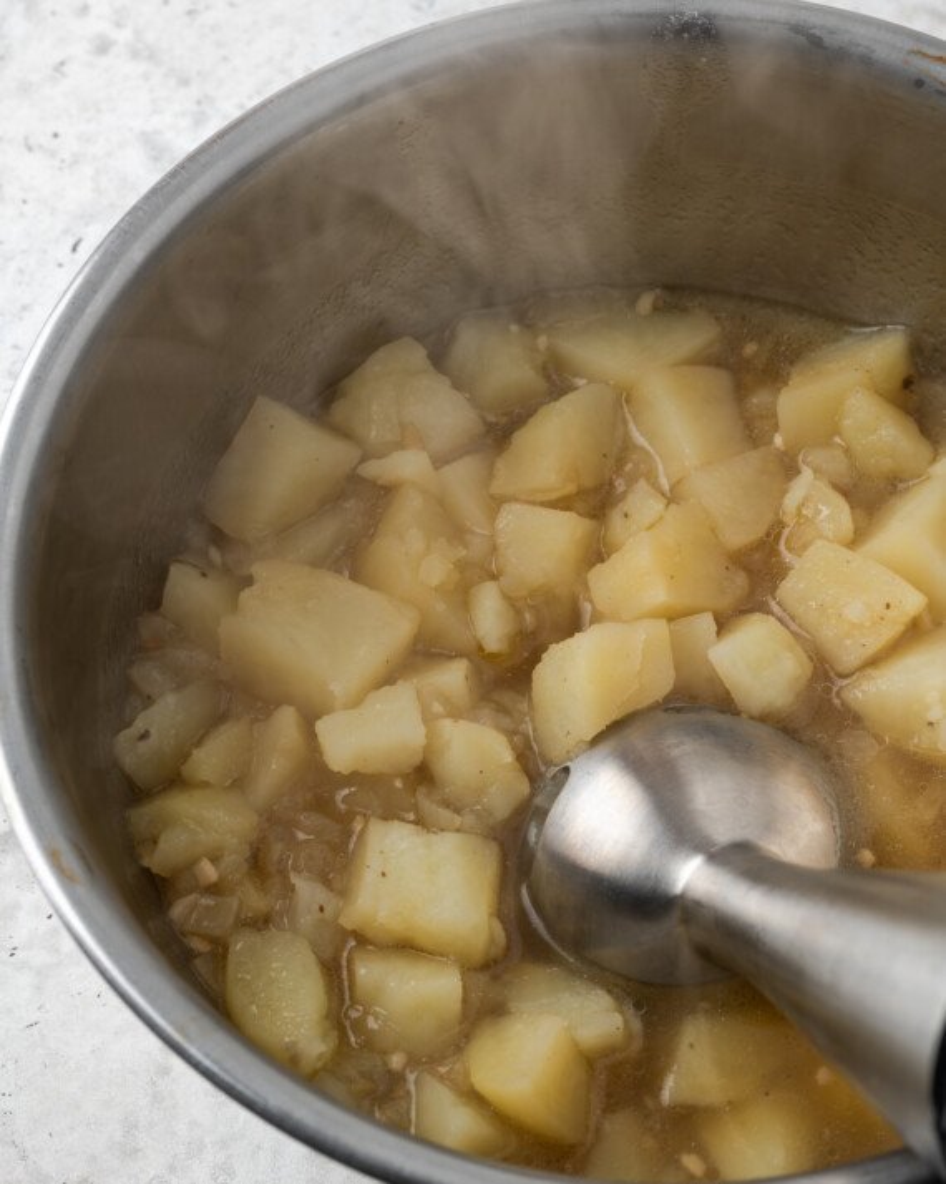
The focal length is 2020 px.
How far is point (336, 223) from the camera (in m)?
0.43
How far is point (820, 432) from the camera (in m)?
0.46
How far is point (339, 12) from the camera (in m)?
0.53
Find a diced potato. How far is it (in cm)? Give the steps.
Pixel: (314, 636)
Endpoints: (221, 633), (412, 641)
Apparent size = sqrt((412 - 221)^2 + (641 - 633)^2) = 191 px
True size: about 4.0 cm
Distance from the camera = focal length * true size / apparent size = 2020 * 4.0 / 191 = 42.3 cm
